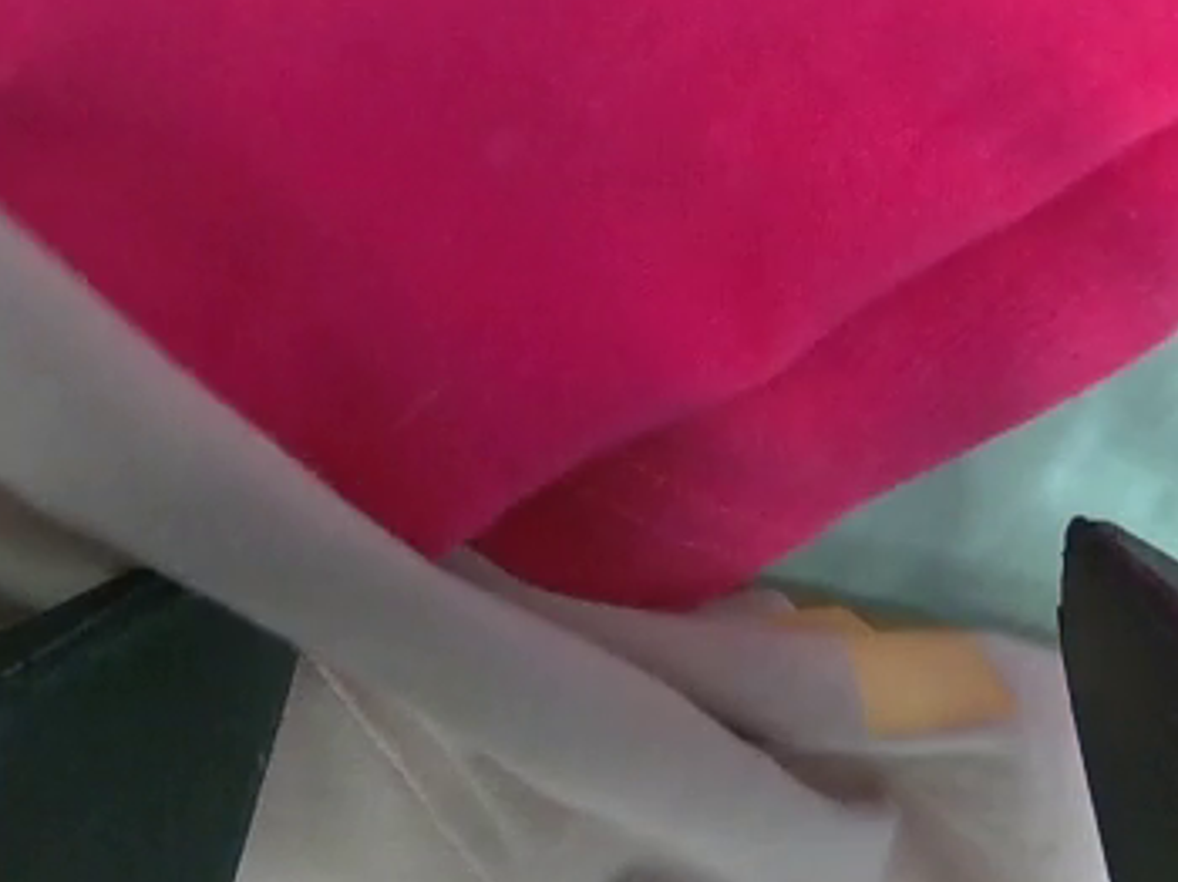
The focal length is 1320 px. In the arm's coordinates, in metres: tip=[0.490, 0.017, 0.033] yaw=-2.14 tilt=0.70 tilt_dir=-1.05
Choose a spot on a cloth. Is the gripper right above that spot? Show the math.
Cloth: at (641, 48)
Spot straight below the gripper: (653, 516)
Gap right in the picture ~ -0.003 m
Gap up in the picture ~ 0.054 m
Picture right, in the arm's axes = (cos(yaw), sin(yaw)) = (cos(-2.14), sin(-2.14)) = (-0.539, -0.842)
Picture up, in the arm's axes = (-sin(yaw), cos(yaw)) = (0.842, -0.539)
Move = gap right * picture right + gap up * picture up = -0.003 * (-0.539, -0.842) + 0.054 * (0.842, -0.539) = (0.047, -0.027) m
Target = tip + move = (0.490, 0.017) + (0.047, -0.027) = (0.537, -0.010) m
Length of the move = sqrt(0.047**2 + (-0.027)**2) = 0.054 m
Lined up (within 0.02 m)? 0.054 >= 0.02, so no
